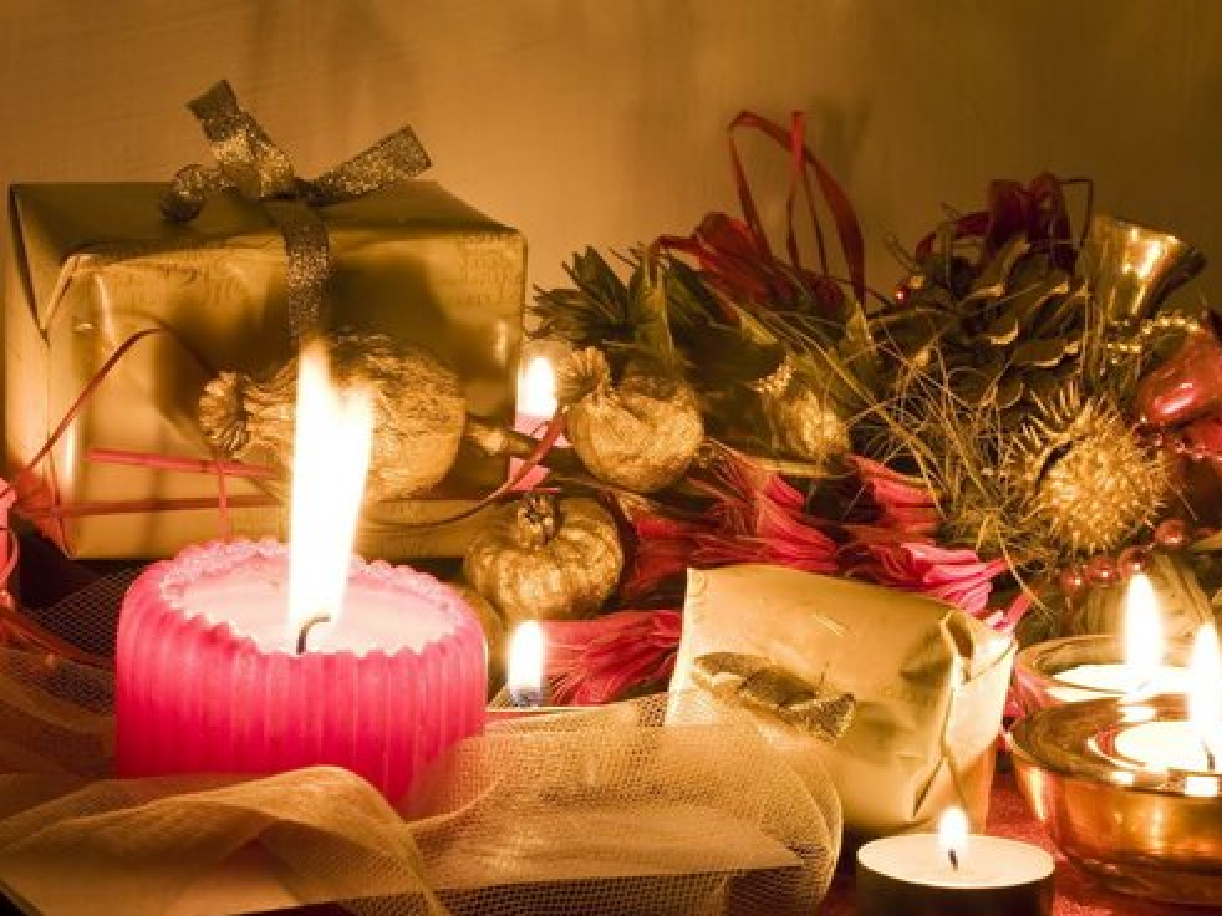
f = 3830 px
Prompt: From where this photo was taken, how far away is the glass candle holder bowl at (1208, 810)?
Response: 744 millimeters

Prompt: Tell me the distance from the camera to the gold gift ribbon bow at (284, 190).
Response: 899 millimeters

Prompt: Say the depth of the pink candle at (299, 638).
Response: 739 millimeters

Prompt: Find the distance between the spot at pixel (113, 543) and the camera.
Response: 880 millimeters

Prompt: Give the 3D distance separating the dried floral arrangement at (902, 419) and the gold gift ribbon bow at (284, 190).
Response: 155 millimeters

